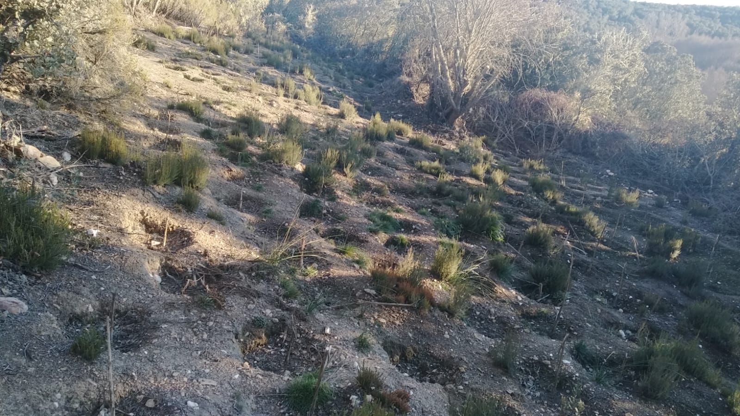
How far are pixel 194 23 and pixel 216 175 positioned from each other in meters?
14.5

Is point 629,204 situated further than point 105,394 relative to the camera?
Yes

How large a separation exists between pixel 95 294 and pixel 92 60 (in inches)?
179

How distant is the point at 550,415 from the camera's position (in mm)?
3885

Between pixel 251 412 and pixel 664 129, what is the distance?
16962mm

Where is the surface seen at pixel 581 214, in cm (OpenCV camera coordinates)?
(461, 14, 955)

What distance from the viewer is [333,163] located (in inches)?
320

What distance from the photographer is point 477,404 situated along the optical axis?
343 centimetres

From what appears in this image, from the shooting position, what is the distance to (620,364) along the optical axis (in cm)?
488

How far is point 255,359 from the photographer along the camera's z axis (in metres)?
3.69

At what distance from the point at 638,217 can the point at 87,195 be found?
11316mm

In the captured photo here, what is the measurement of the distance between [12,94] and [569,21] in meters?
17.3

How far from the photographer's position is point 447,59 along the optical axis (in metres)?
15.9

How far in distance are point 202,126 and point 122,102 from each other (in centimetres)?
166

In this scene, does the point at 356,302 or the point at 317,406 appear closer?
the point at 317,406

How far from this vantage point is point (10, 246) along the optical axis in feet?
10.8

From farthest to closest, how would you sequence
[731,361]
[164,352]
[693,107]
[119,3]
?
[693,107] → [119,3] → [731,361] → [164,352]

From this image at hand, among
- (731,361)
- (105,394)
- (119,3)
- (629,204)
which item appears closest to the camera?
(105,394)

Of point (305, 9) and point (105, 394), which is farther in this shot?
point (305, 9)

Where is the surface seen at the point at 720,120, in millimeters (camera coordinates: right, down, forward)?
(11144, -2784, 13945)

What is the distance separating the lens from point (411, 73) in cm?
1995

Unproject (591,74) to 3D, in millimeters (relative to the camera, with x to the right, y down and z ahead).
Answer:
(8263, -4999, 16391)

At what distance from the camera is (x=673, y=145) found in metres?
14.5
